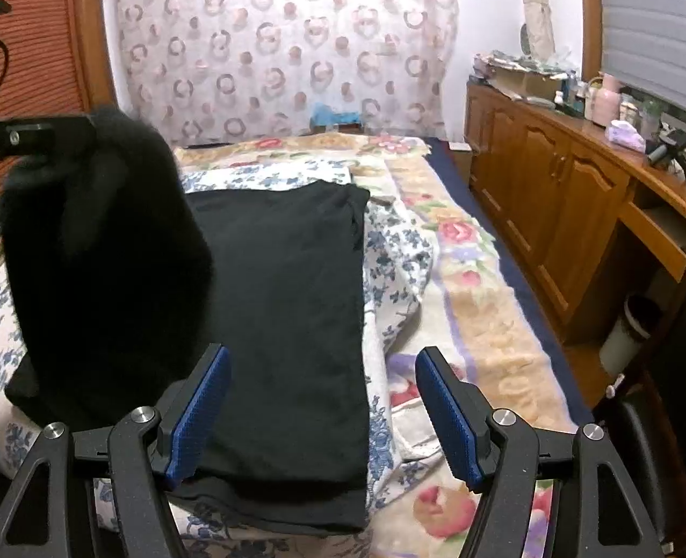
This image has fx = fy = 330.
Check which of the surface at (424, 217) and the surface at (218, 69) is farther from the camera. surface at (218, 69)
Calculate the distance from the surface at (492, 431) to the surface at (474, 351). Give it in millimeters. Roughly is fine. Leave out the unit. 488
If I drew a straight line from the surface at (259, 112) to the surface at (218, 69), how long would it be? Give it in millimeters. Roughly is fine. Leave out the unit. 419
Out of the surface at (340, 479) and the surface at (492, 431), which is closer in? surface at (492, 431)
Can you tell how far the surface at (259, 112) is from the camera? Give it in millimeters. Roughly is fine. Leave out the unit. 1939
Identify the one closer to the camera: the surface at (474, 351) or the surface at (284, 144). surface at (474, 351)
